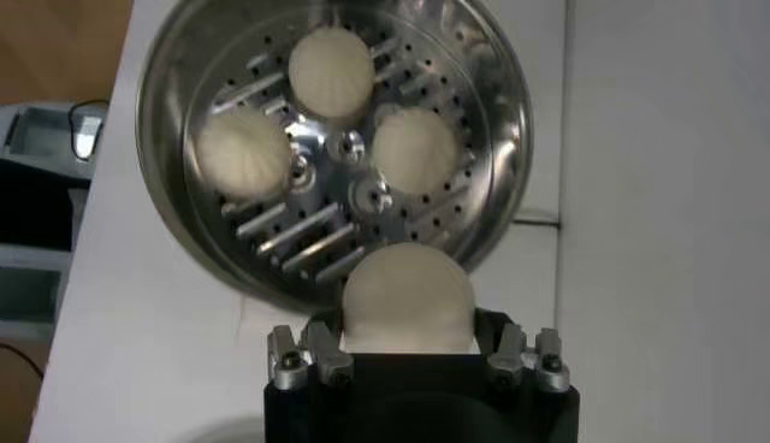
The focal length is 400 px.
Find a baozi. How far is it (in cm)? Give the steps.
Pixel: (407, 299)
Edges: (342, 298), (474, 298)
Span in pixels = 474 - 342 = 132 px
Actual span ~ 7.6 cm
Depth = focal length * actual span / span in pixels = 400 * 7.6 / 132 = 23.0 cm
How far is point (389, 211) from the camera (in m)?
0.358
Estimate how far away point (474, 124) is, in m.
0.364
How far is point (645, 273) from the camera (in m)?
0.380
